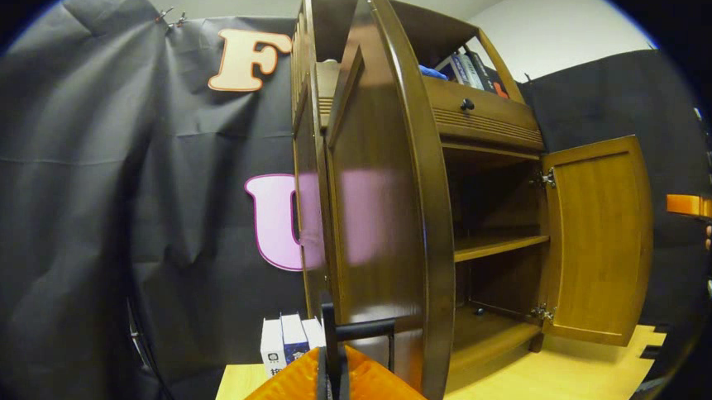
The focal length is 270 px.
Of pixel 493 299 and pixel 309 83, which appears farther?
pixel 493 299

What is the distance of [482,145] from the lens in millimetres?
455

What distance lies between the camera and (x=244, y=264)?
641 millimetres

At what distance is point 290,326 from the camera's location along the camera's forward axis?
0.38 meters

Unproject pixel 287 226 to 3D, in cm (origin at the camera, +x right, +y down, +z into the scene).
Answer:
(-18.9, 8.3, 70.9)

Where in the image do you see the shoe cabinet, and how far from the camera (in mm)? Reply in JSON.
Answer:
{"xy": [480, 111], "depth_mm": 464}

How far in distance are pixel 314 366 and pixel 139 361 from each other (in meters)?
0.60

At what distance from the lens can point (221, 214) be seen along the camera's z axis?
0.63 m

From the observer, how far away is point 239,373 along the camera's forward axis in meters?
0.52

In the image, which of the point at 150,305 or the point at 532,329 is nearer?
the point at 150,305

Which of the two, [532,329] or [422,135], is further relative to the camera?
[532,329]

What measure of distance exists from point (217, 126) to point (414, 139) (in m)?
0.67

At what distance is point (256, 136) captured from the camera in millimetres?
699

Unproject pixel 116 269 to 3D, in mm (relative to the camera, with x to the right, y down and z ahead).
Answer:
(-455, 136, 332)

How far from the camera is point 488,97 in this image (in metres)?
0.49

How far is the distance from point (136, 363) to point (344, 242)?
22.48 inches

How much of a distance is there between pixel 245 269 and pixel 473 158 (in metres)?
0.64

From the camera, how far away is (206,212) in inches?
23.49
